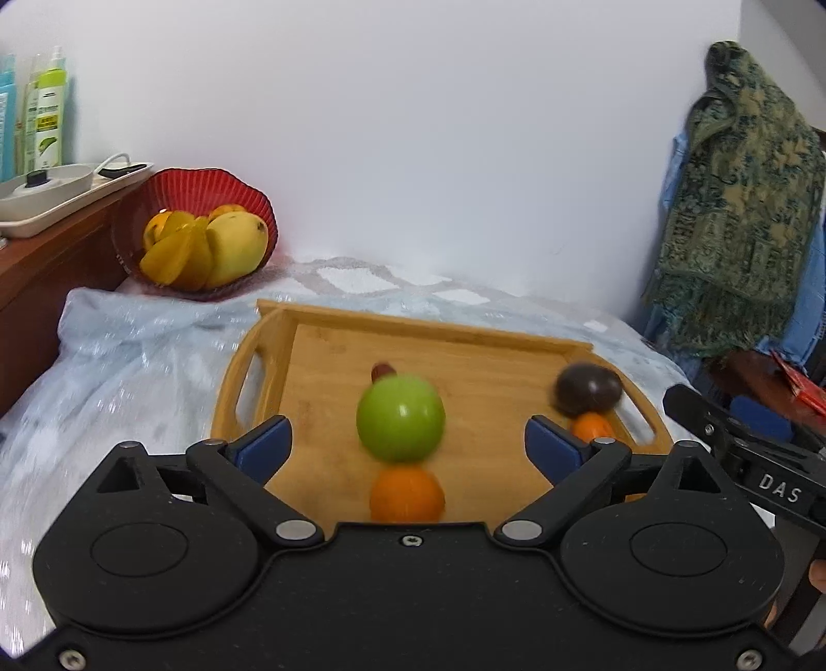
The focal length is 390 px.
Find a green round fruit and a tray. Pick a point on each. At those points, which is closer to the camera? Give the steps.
Green round fruit: pixel (400, 415), depth ≈ 22.9 cm
Tray: pixel (491, 378), depth ≈ 36.1 cm
Depths: 22.9 < 36.1
Closer: green round fruit
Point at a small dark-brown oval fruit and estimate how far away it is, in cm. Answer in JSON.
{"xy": [586, 387], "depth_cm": 30.2}
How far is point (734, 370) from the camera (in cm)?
55.3
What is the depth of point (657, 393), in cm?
42.8
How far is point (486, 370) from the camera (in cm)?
37.0
